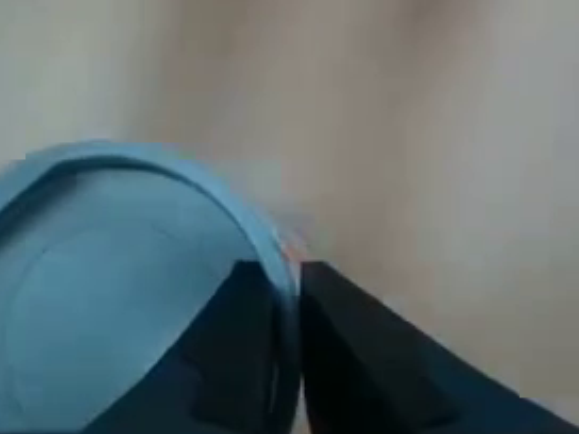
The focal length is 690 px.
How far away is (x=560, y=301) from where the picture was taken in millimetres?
148

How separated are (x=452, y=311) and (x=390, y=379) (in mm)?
84

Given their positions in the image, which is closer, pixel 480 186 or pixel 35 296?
pixel 35 296

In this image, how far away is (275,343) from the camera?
0.090 meters

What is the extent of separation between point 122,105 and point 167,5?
0.090ft

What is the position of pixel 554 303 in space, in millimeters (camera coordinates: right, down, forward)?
(54, 17, 149)

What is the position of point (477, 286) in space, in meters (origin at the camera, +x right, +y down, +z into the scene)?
(0.039, 0.014, 0.151)

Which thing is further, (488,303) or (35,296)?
(488,303)

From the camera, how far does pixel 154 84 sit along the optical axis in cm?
16.6

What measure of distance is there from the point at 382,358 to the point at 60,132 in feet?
0.395

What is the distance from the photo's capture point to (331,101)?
0.523ft

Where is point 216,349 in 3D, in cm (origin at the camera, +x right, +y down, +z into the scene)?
(-0.8, 1.4, 7.6)

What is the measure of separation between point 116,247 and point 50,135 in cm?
6.9

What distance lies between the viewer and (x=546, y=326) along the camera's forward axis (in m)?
0.148

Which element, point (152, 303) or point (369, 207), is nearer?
point (152, 303)

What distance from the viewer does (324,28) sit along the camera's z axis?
16.1 cm

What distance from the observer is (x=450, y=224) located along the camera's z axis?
0.153 m

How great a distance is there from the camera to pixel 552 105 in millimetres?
152

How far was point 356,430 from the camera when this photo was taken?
0.076 m

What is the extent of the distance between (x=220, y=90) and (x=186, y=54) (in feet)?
0.043
